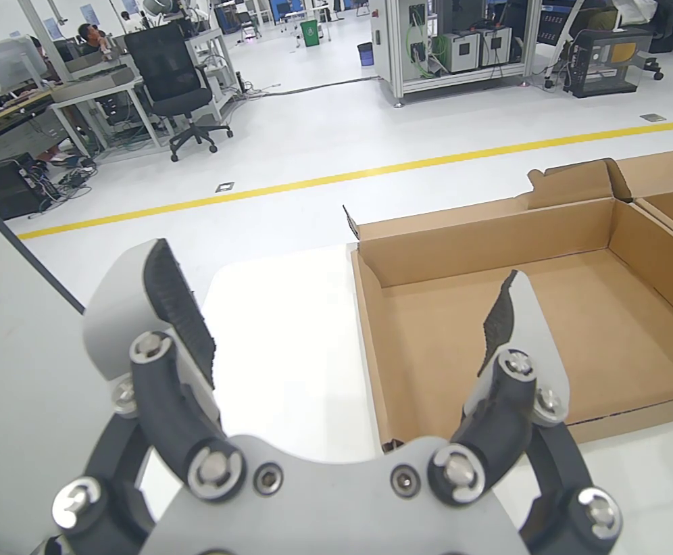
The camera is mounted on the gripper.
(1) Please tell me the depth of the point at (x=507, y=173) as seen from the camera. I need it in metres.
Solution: Approx. 1.82 m.
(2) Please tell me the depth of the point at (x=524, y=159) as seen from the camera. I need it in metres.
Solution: Approx. 1.89 m.
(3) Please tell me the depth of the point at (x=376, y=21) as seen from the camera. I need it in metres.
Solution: Approx. 2.70 m.
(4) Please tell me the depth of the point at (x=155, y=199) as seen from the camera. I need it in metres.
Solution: Approx. 2.40 m.
